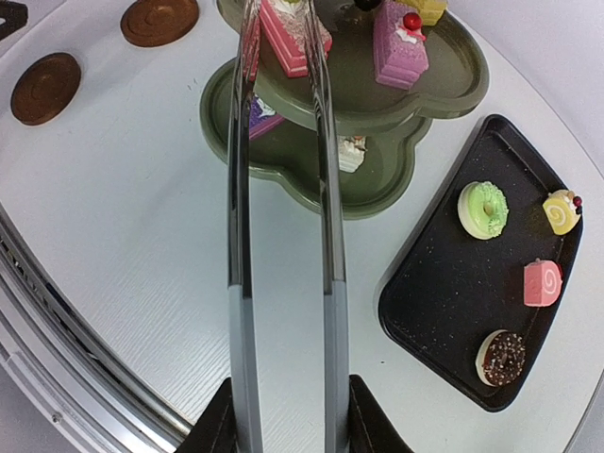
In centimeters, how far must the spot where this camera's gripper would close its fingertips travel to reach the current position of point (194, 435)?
3.8

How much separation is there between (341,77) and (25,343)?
0.40 m

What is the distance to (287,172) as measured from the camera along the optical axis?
325mm

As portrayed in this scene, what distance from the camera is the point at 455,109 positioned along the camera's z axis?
21.0 centimetres

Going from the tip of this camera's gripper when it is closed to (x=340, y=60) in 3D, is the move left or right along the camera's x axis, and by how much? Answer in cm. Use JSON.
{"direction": "right", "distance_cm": 3.4}

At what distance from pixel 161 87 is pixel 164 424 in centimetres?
37.1

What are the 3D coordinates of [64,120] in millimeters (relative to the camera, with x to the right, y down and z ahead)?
(-282, -131, 313)

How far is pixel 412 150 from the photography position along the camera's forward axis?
353 mm

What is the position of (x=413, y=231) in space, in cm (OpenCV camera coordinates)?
(13.2, 0.5, 34.5)

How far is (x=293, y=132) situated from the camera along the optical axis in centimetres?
34.0

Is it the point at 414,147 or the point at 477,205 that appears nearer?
the point at 477,205

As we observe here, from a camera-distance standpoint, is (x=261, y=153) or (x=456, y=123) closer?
(x=261, y=153)

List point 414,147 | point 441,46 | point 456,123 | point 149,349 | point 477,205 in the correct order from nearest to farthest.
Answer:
point 441,46, point 149,349, point 477,205, point 414,147, point 456,123

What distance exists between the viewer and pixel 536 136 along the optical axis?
1.357 feet

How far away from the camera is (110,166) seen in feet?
1.02

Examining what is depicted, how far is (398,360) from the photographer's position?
316mm

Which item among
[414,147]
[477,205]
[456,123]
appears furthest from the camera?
[456,123]

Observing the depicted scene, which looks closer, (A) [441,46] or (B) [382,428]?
(B) [382,428]

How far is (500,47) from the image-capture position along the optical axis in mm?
449

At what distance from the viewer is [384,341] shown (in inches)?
12.50

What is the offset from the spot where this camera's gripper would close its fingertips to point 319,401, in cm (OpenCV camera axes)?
(2.5, 12.5, 20.3)

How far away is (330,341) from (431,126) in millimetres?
376

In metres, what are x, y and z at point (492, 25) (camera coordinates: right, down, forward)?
(0.351, -0.358, 0.427)

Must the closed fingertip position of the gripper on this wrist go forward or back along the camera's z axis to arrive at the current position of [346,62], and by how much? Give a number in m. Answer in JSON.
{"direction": "forward", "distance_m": 0.121}

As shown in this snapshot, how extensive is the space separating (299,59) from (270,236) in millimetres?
180

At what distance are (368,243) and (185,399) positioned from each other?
248 millimetres

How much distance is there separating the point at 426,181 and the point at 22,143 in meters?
0.51
